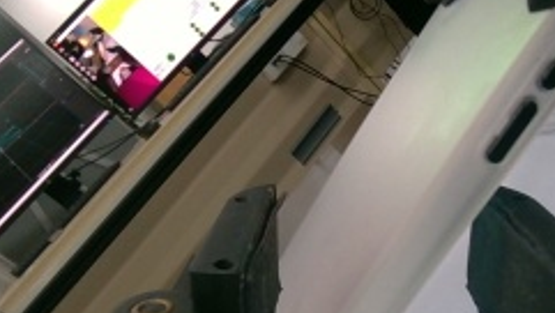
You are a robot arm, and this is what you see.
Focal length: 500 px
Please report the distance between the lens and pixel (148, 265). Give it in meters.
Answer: 1.392
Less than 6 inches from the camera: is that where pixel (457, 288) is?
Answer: No
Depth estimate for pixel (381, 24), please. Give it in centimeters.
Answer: 168.2
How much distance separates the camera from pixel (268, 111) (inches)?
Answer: 60.5
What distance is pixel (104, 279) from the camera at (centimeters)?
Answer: 134.7
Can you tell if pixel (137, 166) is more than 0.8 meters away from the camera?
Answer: Yes
